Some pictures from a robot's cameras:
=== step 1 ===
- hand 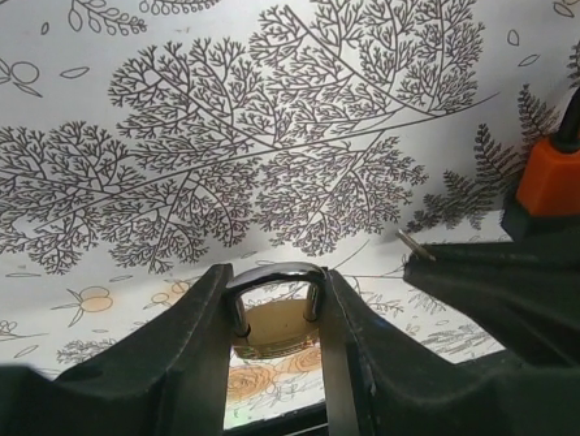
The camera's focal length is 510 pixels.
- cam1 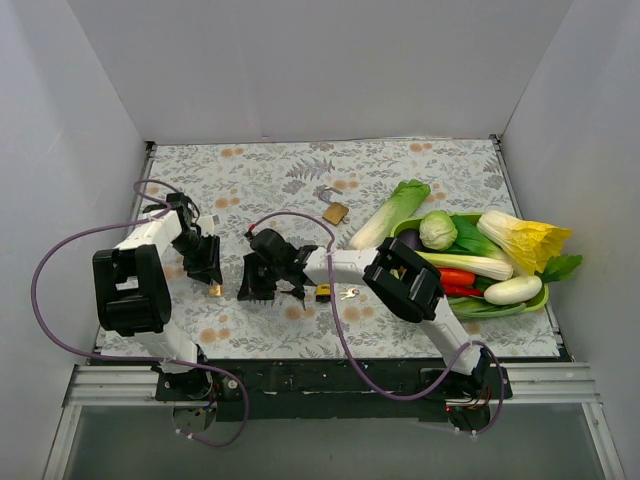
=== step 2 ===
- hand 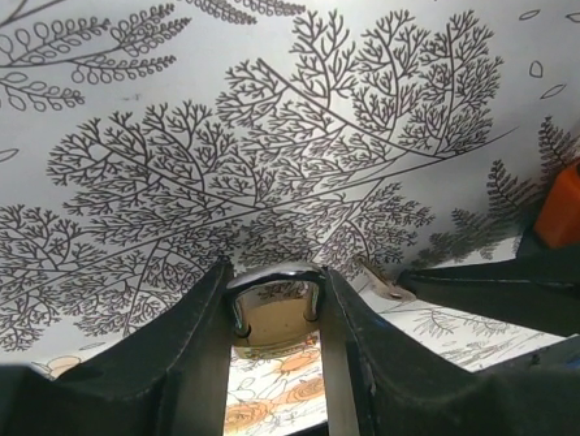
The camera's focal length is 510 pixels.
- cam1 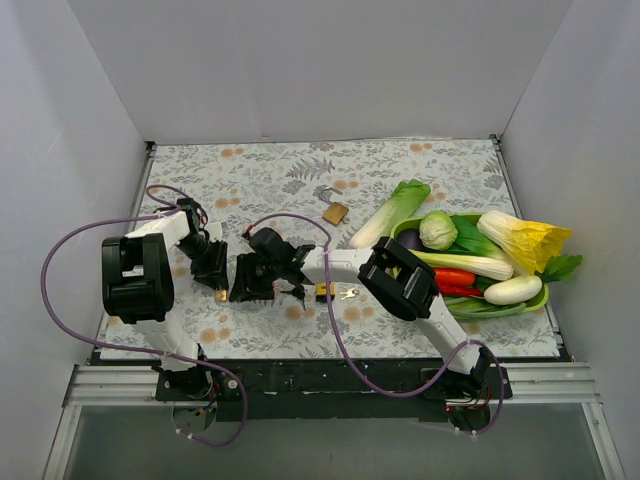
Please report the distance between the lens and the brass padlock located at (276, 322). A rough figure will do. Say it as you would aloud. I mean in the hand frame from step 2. one hundred fifty-nine millimetres
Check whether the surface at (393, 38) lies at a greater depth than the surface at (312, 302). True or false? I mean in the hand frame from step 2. false
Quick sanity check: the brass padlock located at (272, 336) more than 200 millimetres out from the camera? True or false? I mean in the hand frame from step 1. false
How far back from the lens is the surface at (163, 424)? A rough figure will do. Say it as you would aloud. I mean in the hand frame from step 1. fifty-seven millimetres
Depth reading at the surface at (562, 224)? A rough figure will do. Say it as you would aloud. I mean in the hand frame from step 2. one hundred sixty-one millimetres
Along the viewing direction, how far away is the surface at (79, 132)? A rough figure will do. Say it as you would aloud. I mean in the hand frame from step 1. one hundred thirty-one millimetres
